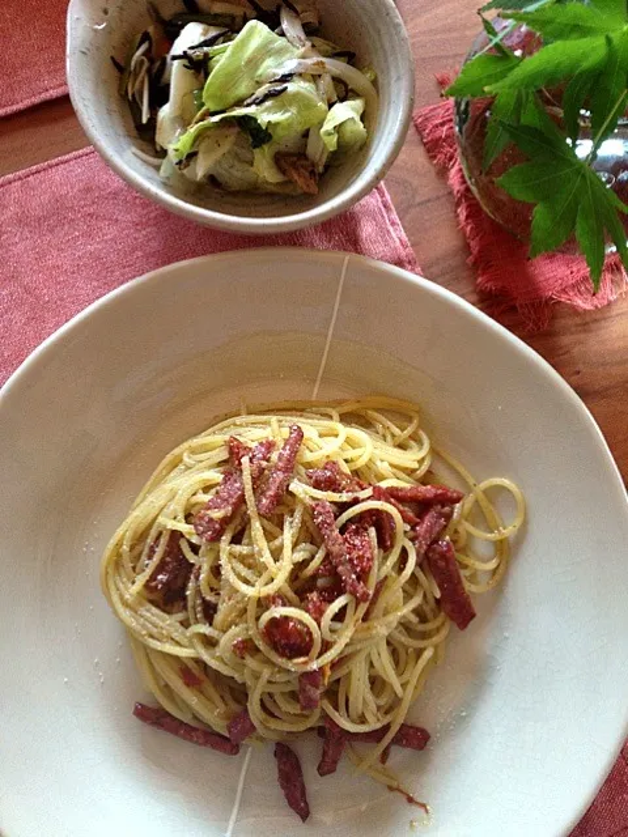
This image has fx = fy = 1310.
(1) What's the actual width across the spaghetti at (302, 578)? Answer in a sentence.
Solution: The physical width of the spaghetti at (302, 578) comes out to 15.5 centimetres.
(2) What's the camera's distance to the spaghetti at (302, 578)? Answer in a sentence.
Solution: The distance between the camera and the spaghetti at (302, 578) comes out to 50.0 centimetres.
